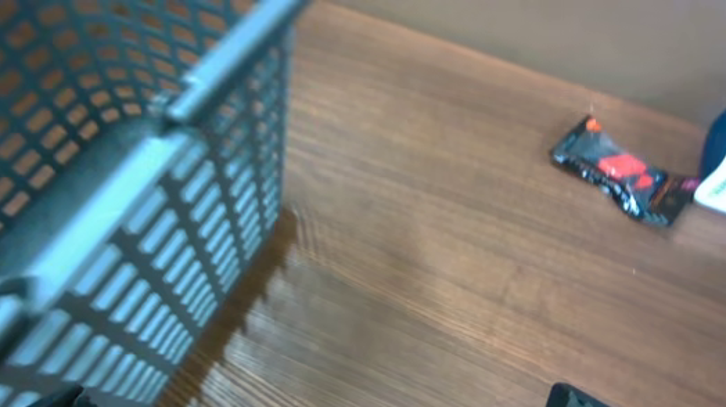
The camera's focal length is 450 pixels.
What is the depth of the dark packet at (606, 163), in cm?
45.7
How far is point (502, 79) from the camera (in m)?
0.578
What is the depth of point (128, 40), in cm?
41.6
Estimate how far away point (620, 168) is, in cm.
48.8
